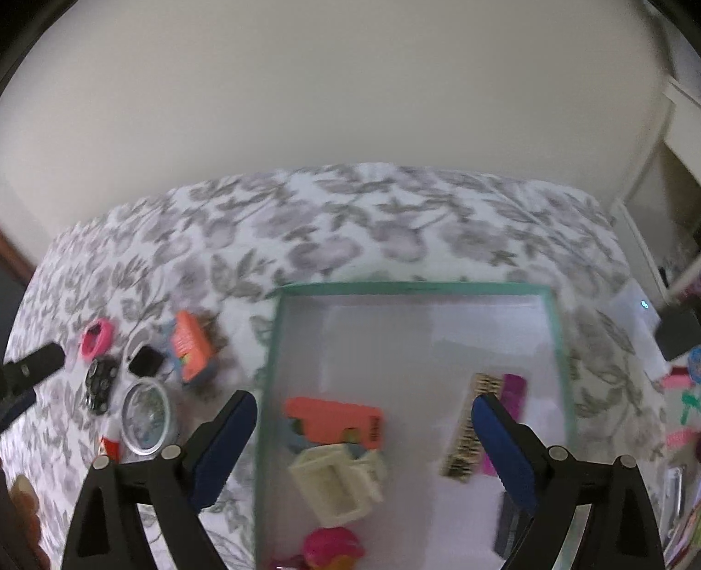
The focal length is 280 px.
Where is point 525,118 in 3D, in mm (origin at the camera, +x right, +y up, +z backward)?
(228, 233, -278)

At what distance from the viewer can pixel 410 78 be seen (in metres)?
0.275

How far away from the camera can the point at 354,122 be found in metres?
0.333

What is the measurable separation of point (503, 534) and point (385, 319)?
199 mm

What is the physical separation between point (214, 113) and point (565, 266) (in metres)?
0.495

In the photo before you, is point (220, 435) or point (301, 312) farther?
point (301, 312)

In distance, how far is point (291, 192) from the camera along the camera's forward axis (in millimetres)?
342

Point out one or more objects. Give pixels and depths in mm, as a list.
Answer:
- magenta lighter (510, 394): 177 mm

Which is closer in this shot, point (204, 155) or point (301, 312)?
point (301, 312)

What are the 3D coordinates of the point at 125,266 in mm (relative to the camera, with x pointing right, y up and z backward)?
(-330, 37, -319)

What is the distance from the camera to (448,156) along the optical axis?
1.144ft

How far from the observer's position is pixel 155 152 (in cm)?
36.3

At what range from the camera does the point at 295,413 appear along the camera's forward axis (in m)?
0.180

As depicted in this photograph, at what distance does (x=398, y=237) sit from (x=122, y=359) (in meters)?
0.341

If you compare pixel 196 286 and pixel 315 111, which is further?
pixel 315 111

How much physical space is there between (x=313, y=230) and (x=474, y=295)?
0.176m

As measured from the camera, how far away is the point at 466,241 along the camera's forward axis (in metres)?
0.275

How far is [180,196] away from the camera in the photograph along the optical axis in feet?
1.258
